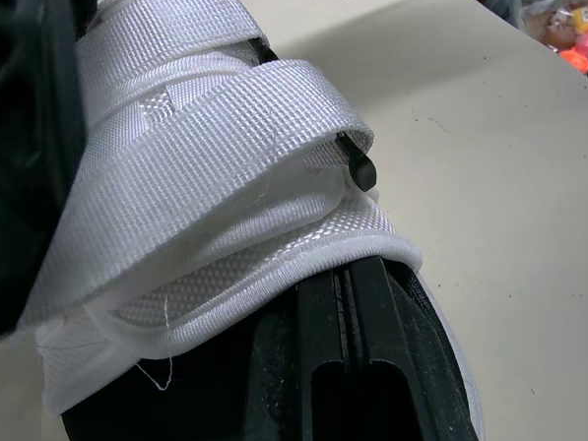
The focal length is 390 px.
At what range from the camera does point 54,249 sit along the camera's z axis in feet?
0.198

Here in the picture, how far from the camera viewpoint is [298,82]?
71 millimetres

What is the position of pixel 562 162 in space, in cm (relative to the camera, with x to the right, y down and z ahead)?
(8.6, -1.8, 12.2)

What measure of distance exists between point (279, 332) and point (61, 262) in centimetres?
3.6

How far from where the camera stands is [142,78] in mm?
79

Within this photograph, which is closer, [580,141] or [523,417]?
[523,417]

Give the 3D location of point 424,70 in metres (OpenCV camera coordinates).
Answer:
(0.059, -0.068, 0.172)

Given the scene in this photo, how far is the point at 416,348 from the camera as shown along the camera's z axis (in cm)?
6.0

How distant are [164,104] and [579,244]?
111 millimetres

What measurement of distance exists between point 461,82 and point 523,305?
0.102 metres

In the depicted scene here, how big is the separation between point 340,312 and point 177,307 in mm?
30

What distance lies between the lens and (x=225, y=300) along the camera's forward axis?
6.8cm

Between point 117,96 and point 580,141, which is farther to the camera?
point 580,141

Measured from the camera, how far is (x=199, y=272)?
70mm

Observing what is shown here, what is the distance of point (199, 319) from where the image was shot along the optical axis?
0.068 meters

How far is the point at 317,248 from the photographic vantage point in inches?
2.76

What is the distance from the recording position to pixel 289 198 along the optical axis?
0.241 ft

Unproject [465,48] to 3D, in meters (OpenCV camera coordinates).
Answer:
(0.079, -0.079, 0.175)

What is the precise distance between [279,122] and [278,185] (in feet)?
0.041

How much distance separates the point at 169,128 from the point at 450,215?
0.090 meters

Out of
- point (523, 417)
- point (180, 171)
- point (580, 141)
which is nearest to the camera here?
point (180, 171)

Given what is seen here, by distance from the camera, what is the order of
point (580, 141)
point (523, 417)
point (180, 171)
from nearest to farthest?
point (180, 171), point (523, 417), point (580, 141)

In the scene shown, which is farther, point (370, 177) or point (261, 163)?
point (370, 177)
